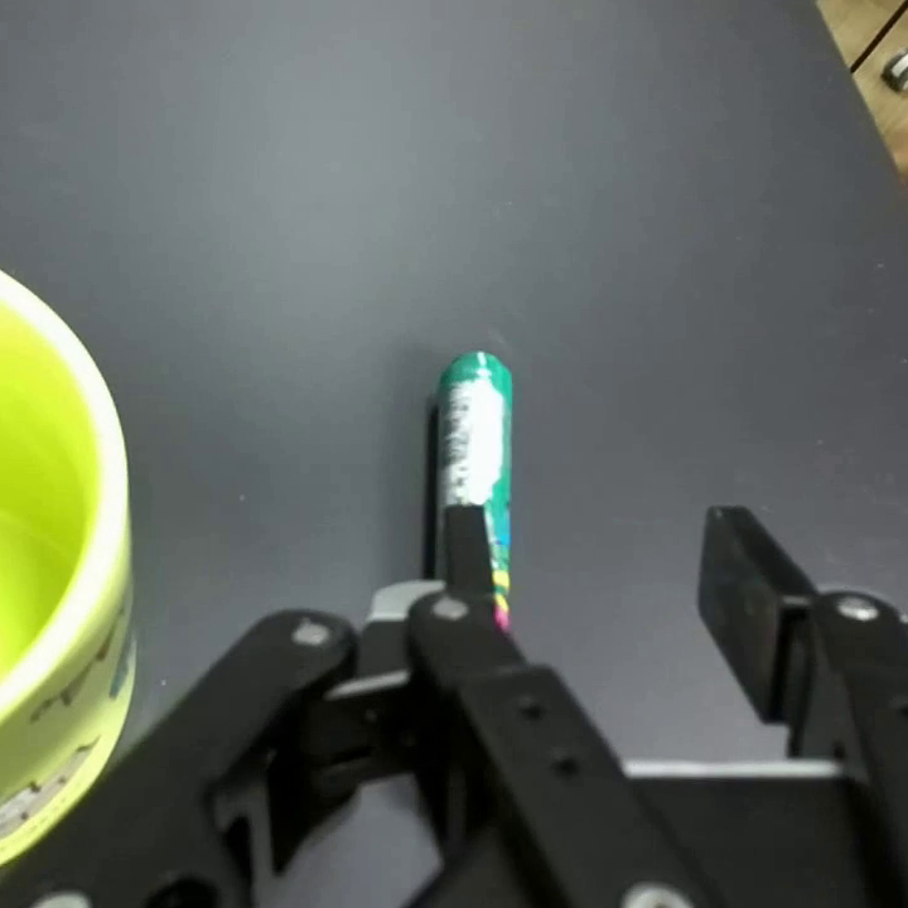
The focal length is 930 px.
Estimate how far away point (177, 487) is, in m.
0.228
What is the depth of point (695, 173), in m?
0.330
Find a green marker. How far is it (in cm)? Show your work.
Position in the image: (473, 386)
Endpoints: (438, 489), (510, 489)
Apparent size = 510 - 438 = 72 px
Real size ~ 1.8 cm
Distance from the camera = focal length * real size / apparent size = 930 * 1.8 / 72 = 23.2 cm
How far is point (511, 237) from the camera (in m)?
0.294
